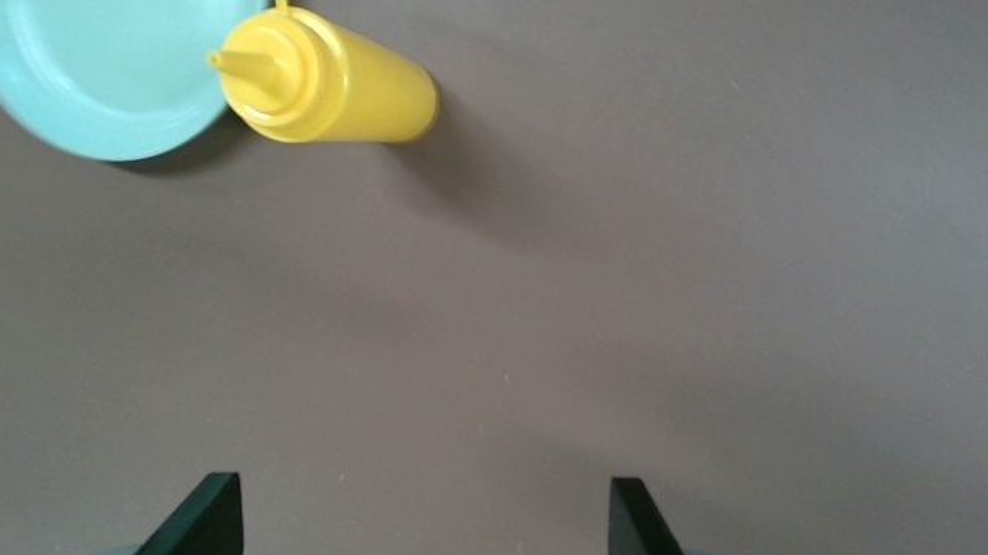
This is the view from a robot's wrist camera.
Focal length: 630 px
> Horizontal alignment with the yellow squeeze bottle at (331, 93) requires moving which way, left or right?
Should be left.
> Determine the axial distance between the fingertips and the mint green plate at (103, 7).
The mint green plate at (103, 7) is 234 millimeters ahead.
> In the gripper's frame, what is the left/right and up/down move toward the mint green plate at (103, 7)?
Needs 209 millimeters to the left and 187 millimeters up to point at the mint green plate at (103, 7).
> how much up/down does the arm need to go, in the gripper's frame, to face the yellow squeeze bottle at (331, 93) straight on
Approximately 111 millimeters up.
